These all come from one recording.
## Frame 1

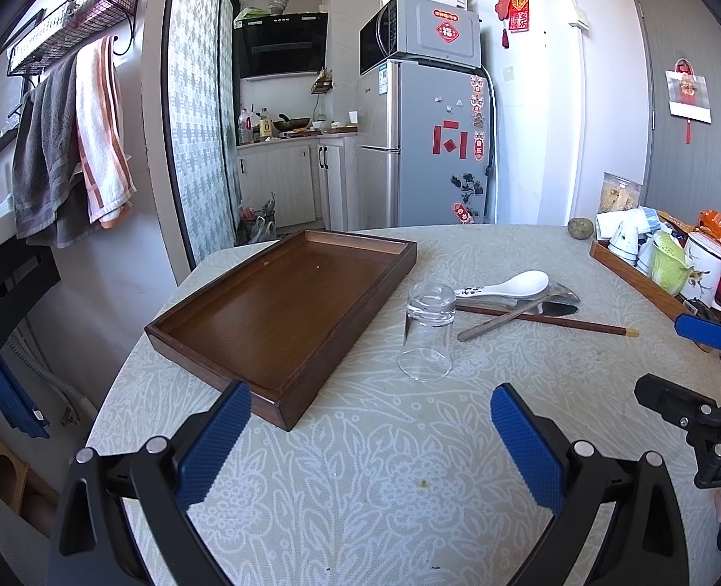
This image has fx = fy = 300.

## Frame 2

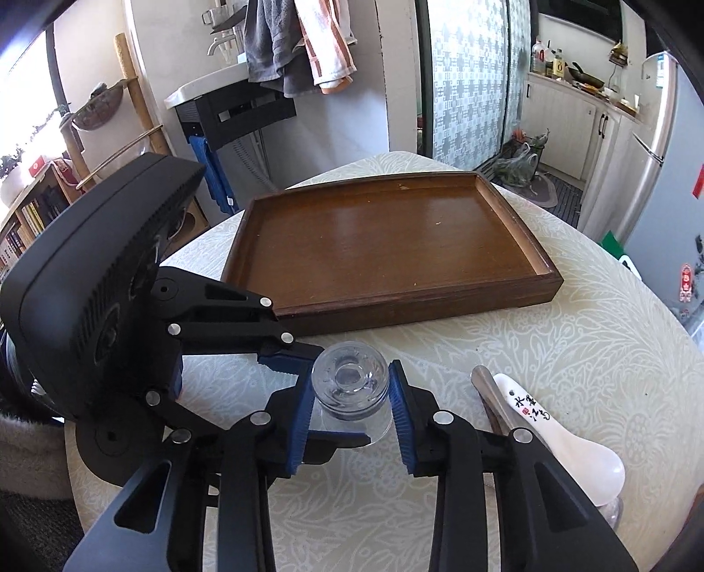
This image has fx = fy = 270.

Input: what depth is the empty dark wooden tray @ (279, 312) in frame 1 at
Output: Roughly 28.3 cm.
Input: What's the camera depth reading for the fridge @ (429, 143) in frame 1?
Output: 86.7 cm or so.
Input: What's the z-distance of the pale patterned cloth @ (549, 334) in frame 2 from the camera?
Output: 16.9 cm or so.
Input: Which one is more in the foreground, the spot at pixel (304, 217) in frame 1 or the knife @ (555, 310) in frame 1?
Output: Should be the knife @ (555, 310) in frame 1.
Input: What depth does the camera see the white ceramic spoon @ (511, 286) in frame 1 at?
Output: I'd estimate 30.7 cm.
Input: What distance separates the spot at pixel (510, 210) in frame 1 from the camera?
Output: Approximately 96.1 cm.
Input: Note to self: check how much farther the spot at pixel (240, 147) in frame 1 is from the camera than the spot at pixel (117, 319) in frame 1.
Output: by 117.5 cm
